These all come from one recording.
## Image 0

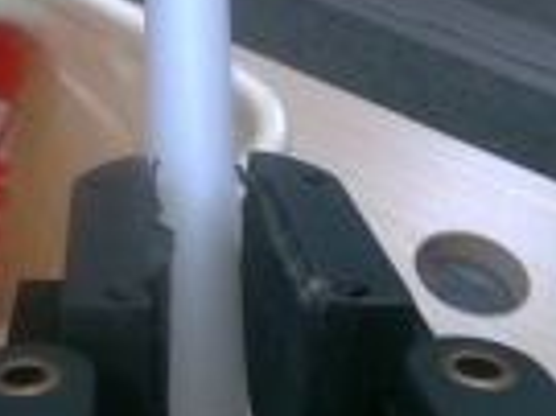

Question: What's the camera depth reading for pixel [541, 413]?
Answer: 2.7 inches

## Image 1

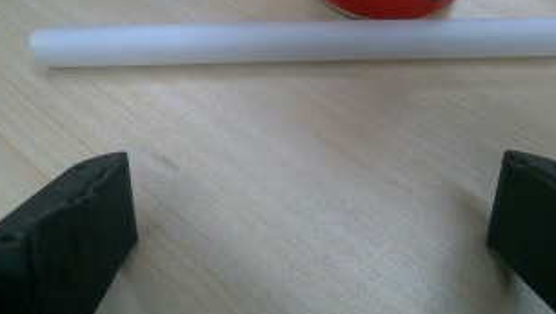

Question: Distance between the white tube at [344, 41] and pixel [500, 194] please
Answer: 2.5 inches

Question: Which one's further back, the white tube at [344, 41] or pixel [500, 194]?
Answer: the white tube at [344, 41]

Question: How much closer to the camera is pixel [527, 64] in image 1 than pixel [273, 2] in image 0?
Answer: 64.8 inches

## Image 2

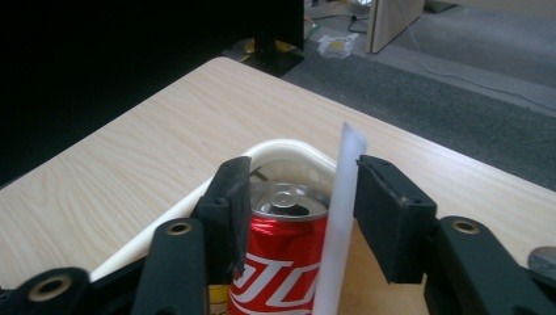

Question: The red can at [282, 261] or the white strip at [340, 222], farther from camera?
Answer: the red can

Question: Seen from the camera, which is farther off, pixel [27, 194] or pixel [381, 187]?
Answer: pixel [27, 194]

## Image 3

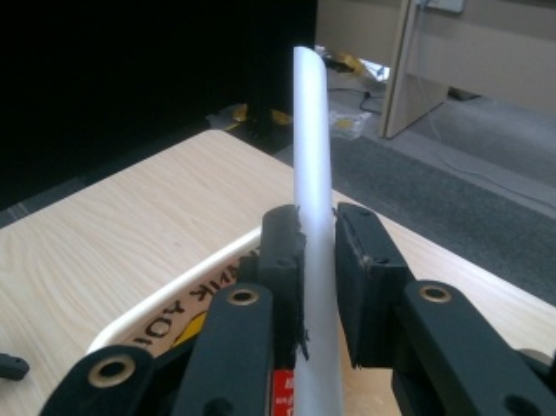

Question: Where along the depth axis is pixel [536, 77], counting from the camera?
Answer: 50.0 inches

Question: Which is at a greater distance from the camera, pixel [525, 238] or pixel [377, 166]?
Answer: pixel [377, 166]

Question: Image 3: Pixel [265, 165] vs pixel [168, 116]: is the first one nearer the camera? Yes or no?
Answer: yes

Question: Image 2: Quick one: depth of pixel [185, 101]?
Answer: 18.0 inches

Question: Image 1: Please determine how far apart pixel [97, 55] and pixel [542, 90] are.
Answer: 5.4 inches

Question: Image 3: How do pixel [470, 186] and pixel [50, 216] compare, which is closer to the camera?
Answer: pixel [50, 216]

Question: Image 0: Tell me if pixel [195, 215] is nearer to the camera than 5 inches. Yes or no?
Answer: yes

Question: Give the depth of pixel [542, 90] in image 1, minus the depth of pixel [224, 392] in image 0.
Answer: 1.2 inches

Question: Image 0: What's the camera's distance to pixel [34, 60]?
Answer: 11.6 inches

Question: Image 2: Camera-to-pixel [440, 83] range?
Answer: 54.9 inches

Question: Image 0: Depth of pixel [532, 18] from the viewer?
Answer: 72.9 inches

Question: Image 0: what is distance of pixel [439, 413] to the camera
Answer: 2.7 inches

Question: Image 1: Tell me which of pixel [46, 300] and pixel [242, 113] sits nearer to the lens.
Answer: pixel [46, 300]

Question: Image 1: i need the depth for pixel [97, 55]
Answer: 4.7 inches

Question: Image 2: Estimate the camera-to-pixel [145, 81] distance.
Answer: 37.2 inches

